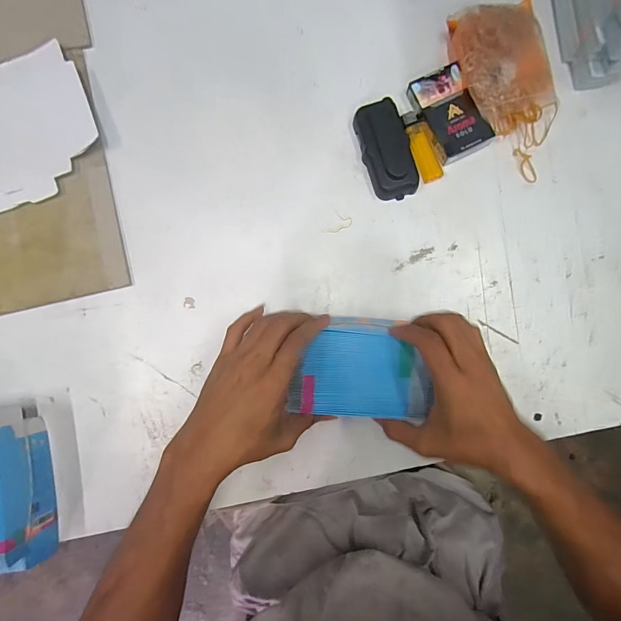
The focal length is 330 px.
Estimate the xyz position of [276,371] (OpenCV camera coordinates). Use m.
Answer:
(-0.026, 0.051, 0.268)

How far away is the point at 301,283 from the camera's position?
0.39m

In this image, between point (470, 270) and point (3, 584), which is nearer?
point (470, 270)

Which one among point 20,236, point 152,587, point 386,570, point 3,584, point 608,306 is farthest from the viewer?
point 3,584

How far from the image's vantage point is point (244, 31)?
1.346ft

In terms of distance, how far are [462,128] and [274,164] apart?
0.706ft

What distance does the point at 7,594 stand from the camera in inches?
41.01

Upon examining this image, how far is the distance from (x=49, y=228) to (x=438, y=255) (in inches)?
17.36

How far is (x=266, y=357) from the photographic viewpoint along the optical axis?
10.69 inches

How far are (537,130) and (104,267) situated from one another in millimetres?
525

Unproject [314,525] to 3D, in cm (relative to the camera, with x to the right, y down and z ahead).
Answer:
(0.6, 25.9, 38.2)

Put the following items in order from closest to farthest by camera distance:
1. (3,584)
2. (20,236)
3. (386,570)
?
(386,570)
(20,236)
(3,584)

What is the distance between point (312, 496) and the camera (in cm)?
41.4

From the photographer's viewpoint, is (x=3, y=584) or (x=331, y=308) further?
(x=3, y=584)

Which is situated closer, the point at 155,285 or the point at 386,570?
the point at 386,570

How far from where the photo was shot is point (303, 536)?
38.0 cm

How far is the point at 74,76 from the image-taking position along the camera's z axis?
0.39 metres

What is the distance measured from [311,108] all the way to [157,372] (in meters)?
0.35

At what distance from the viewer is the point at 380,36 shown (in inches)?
15.93

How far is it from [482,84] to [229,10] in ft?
0.98

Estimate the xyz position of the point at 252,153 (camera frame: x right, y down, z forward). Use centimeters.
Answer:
(-6.5, -17.8, 40.3)

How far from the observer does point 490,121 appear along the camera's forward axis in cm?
37.5

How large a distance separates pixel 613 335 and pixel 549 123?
0.26 m
